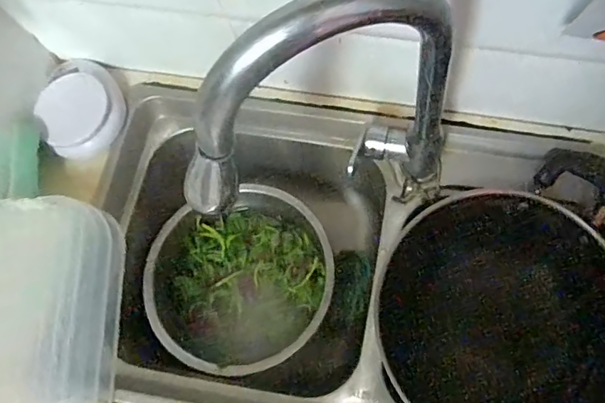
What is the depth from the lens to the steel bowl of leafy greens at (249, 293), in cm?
74.1
